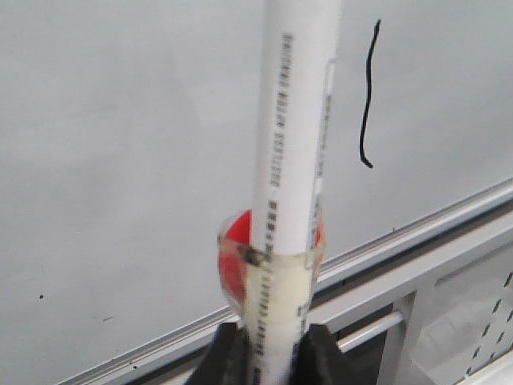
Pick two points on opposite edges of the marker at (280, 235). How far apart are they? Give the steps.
Actual size ≈ 1.4 cm
Endpoints: (250, 233), (315, 238)
Apparent size = √((315 − 250)² + (238 − 233)²) = 65 px
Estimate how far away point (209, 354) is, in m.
0.095
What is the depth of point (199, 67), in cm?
18.2
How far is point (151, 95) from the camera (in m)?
0.179
